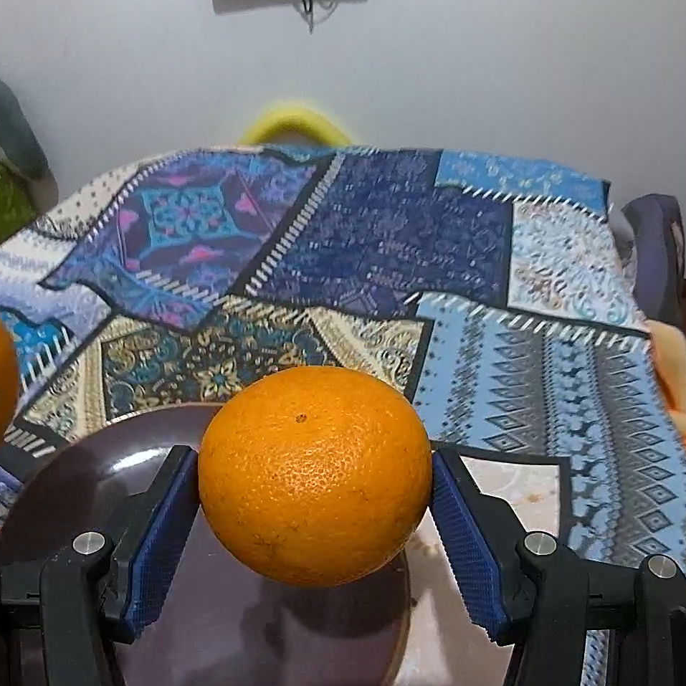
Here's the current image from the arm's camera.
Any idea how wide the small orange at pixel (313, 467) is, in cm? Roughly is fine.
6 centimetres.

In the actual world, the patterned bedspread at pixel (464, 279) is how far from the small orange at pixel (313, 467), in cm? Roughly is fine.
27 centimetres.

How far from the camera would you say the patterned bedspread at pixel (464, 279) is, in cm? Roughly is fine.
33 centimetres.

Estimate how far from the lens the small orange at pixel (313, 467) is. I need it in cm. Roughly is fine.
10 centimetres.

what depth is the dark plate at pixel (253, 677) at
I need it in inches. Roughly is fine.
6 inches.

